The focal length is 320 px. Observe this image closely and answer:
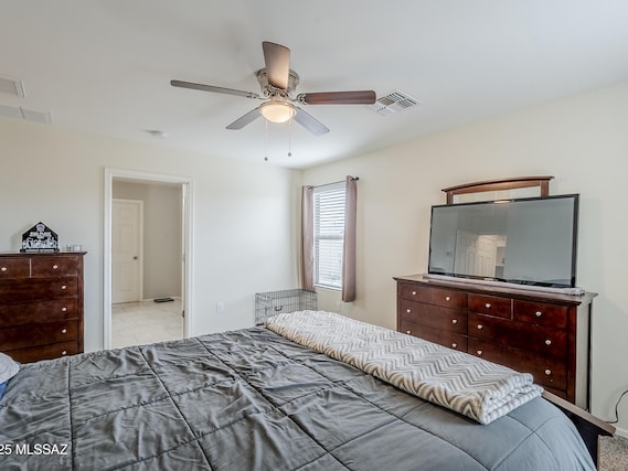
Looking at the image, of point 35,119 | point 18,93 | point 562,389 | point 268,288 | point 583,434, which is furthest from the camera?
point 268,288

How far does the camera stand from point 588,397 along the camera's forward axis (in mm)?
2290

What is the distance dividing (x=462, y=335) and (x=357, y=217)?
2.08 meters

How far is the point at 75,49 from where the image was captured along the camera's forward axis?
194 cm

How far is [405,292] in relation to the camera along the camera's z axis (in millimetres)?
2998

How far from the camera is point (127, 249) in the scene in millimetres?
6721

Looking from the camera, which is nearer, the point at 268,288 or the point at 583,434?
the point at 583,434

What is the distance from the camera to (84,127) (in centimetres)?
334

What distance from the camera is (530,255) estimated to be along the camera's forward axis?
2403 mm

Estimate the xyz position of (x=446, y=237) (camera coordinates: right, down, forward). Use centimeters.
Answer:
(125, 2, 301)

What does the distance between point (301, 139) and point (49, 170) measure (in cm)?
257

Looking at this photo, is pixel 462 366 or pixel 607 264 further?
pixel 607 264

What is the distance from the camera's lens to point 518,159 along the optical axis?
8.92 feet

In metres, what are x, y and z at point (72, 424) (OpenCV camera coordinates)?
(-0.81, 0.63, 1.11)

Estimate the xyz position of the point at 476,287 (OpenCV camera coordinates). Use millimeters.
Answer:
(1268, 404, 2484)

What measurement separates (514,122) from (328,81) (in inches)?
66.8

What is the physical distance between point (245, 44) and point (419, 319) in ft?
8.16

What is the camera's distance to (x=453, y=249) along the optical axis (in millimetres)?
2949

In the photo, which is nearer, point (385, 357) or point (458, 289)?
point (385, 357)

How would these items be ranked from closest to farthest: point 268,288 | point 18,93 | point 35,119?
point 18,93 → point 35,119 → point 268,288

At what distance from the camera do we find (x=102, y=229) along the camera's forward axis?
3589 mm

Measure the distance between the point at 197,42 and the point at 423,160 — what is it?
2.45 meters

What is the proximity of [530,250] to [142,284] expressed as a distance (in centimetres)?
690
